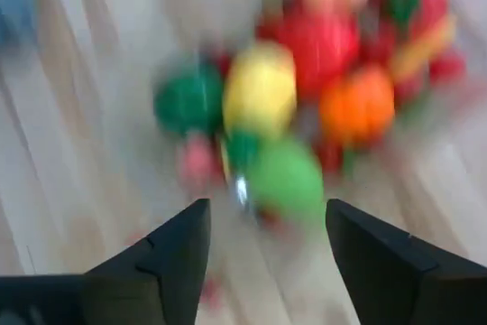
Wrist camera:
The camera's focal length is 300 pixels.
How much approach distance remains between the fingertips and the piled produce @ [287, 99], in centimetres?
Approximately 9.2 cm.
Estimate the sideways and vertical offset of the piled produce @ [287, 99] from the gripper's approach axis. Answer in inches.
Move 0.5 in to the right and 1.1 in up.
